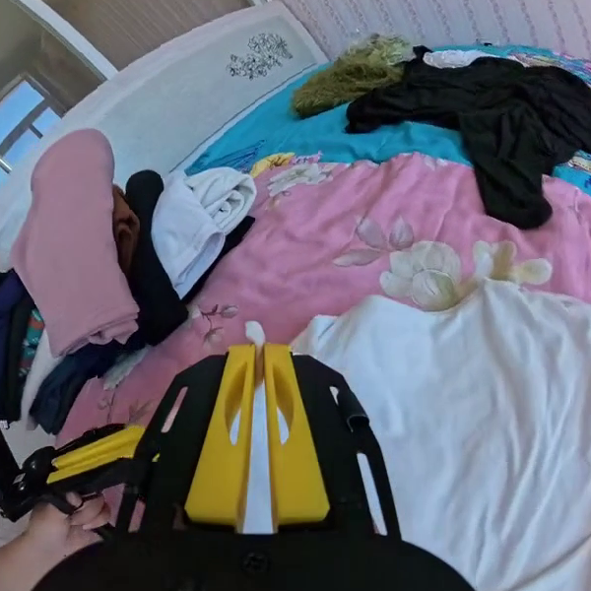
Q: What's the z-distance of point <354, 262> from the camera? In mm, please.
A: It's 298mm away.
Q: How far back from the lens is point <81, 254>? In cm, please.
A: Maybe 27.7cm.
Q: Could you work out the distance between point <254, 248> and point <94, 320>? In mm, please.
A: Straight line: 238mm.
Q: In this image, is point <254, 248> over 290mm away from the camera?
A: Yes.
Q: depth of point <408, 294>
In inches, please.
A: 9.9in or so.
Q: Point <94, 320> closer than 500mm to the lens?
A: Yes.
